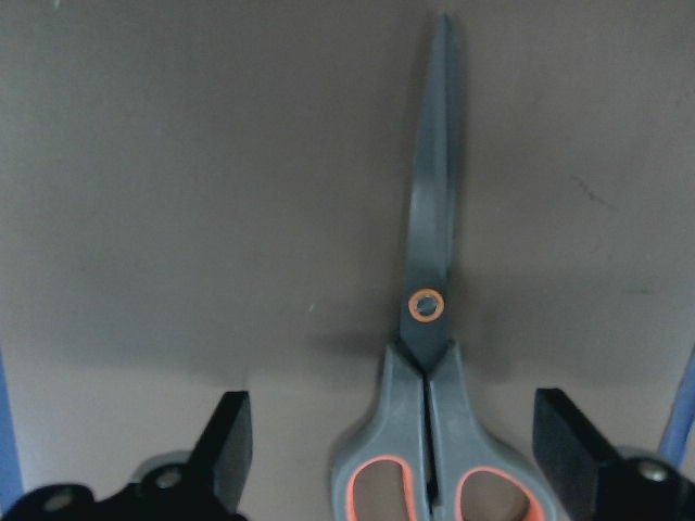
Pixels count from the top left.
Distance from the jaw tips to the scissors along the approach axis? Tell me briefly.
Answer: About 0.8 centimetres.
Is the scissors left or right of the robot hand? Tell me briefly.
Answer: The scissors? right.
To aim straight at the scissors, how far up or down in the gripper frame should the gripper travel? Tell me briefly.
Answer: Just 0.7 centimetres up.
